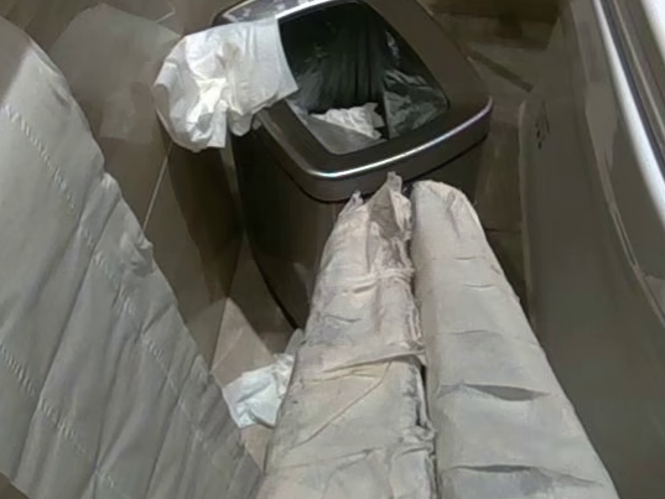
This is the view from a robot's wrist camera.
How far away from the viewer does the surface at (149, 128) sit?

Approximately 597mm.

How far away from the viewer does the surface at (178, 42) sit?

Approximately 629mm.

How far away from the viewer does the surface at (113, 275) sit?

Approximately 277mm.

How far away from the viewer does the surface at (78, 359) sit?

Approximately 257mm.

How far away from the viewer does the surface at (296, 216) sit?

Approximately 662mm.

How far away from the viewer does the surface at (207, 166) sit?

Approximately 756mm.

